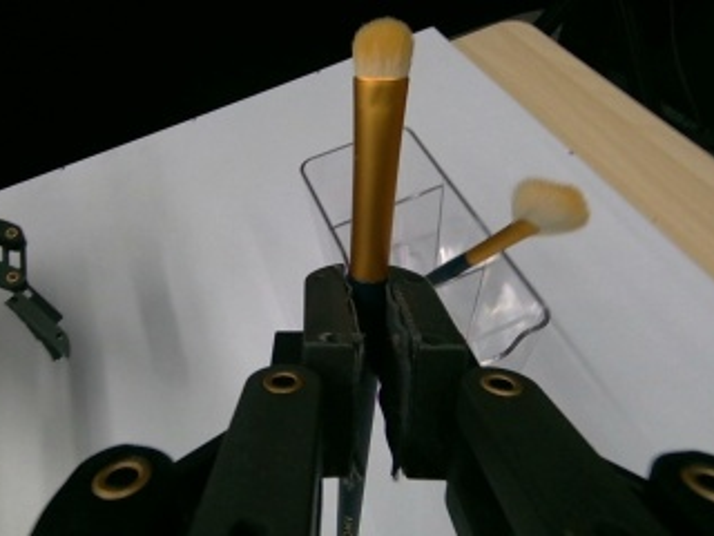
### How far is the makeup brush seen at (380, 135) from the spot at (612, 246) in centimeters? Leave out the unit.
29.5

### does the makeup brush seen at (380, 135) exceed 10 centimetres in distance from the camera
no

### Which is farther out, the spot at (498, 150) or the spot at (371, 456)?
spot at (498, 150)

### What's the camera's distance to the spot at (612, 246) in centimeters? Leave out the unit.
32.6

### Which is closer to the camera if you compare the spot at (369, 108) and the spot at (527, 170)?
spot at (369, 108)

### Can you tell how far the spot at (257, 135) is from the camera in centimeters? Leave out the unit.
41.5

